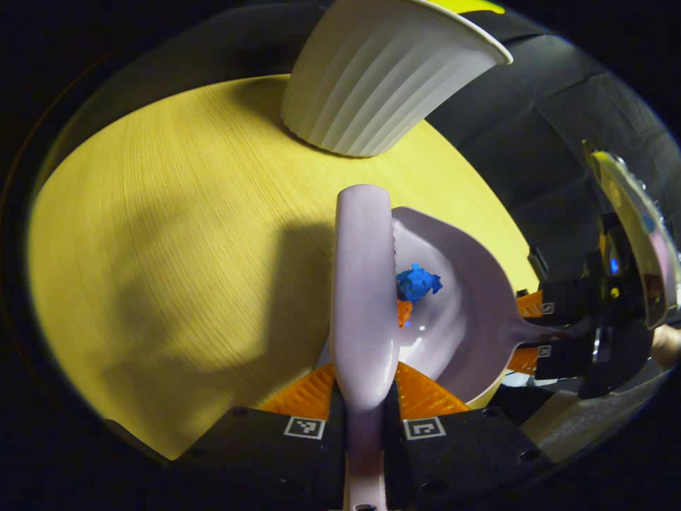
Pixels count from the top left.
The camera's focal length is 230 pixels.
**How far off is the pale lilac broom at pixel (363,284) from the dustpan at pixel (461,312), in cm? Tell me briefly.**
My estimate is 15.1 centimetres.

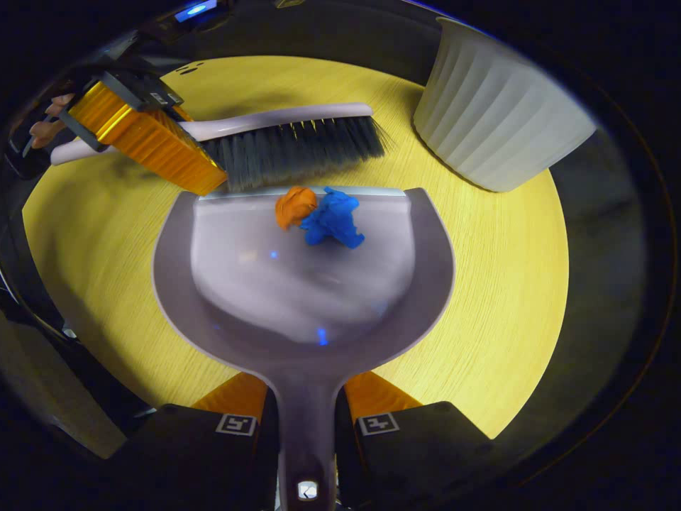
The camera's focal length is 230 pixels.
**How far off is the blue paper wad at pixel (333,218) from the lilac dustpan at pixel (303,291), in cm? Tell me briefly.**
My estimate is 6.8 centimetres.

